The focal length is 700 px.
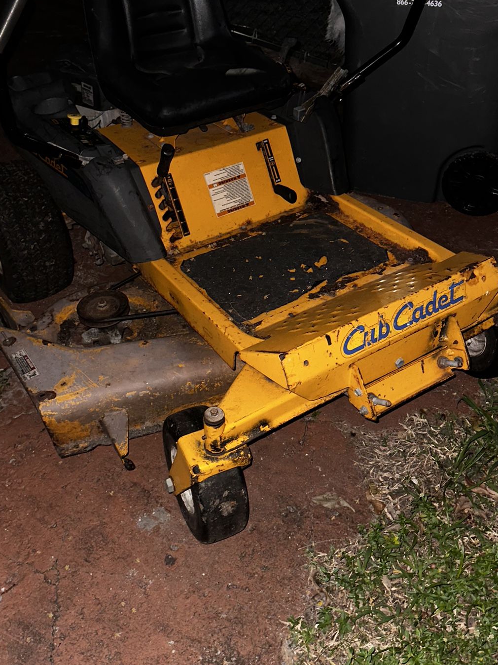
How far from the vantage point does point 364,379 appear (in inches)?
95.1

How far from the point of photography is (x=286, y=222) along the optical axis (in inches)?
123

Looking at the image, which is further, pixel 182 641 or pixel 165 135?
pixel 165 135

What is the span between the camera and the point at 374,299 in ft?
7.96

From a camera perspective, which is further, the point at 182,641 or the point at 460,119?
the point at 460,119

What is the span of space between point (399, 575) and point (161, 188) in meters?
1.72

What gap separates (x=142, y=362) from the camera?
2527 millimetres

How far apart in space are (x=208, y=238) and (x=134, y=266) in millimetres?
340

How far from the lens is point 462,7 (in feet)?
10.8

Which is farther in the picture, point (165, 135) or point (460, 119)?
point (460, 119)

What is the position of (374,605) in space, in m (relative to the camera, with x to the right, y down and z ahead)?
(0.39, 0.84, 2.27)

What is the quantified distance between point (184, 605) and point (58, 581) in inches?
16.6

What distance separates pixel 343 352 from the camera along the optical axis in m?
2.26

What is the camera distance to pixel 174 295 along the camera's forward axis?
2.75 metres

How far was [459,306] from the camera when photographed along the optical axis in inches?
97.0

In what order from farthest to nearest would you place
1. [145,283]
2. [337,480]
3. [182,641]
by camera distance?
[145,283], [337,480], [182,641]

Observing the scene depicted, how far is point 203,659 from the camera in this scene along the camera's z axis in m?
2.16

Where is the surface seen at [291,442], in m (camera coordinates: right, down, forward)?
(0.17, 0.43, 2.84)

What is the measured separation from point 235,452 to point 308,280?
0.86 metres

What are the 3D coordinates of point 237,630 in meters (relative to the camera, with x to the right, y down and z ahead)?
(-0.04, 0.91, 2.22)

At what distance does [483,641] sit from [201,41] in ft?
8.99

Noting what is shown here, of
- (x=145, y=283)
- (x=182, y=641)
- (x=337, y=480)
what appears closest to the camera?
(x=182, y=641)

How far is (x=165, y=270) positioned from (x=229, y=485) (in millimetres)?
975
